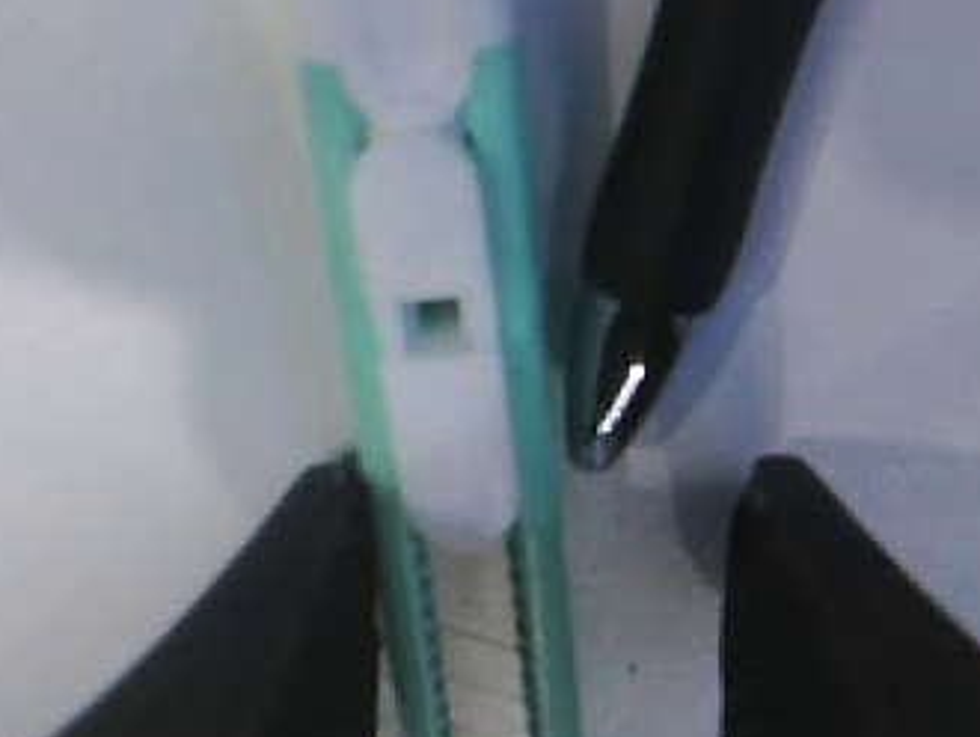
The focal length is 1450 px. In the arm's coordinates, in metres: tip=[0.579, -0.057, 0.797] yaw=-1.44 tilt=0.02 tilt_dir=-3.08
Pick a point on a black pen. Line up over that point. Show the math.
Black pen: at (746, 52)
Where the gripper would land: (541, 505)
Error right in the picture ≈ 0.014 m
Error up in the picture ≈ 0.040 m
Picture right, in the arm's axes = (cos(yaw), sin(yaw)) = (cos(-1.44), sin(-1.44)) = (0.130, -0.991)
Picture up, in the arm's axes = (-sin(yaw), cos(yaw)) = (0.991, 0.130)
Move = error right × picture right + error up × picture up = 0.014 × (0.130, -0.991) + 0.040 × (0.991, 0.130) = (0.041, -0.009) m
Target = tip + move = (0.579, -0.057) + (0.041, -0.009) = (0.620, -0.066) m
Distance to move = √(0.041² + (-0.009)²) = 0.042 m
Lined up to begin with (within 0.02 m)? 0.042 ≥ 0.02, so no
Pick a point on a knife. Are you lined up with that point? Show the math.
Knife: at (449, 524)
Where the gripper would land: (541, 505)
Error right in the picture ≈ -0.007 m
Error up in the picture ≈ 0.005 m
Picture right, in the arm's axes = (cos(yaw), sin(yaw)) = (cos(-1.44), sin(-1.44)) = (0.130, -0.991)
Picture up, in the arm's axes = (-sin(yaw), cos(yaw)) = (0.991, 0.130)
Move = error right × picture right + error up × picture up = -0.007 × (0.130, -0.991) + 0.005 × (0.991, 0.130) = (0.004, 0.008) m
Target = tip + move = (0.579, -0.057) + (0.004, 0.008) = (0.583, -0.049) m
Distance to move = √(0.004² + 0.008²) = 0.009 m
Lined up (within 0.02 m)? 0.009 < 0.02, so yes
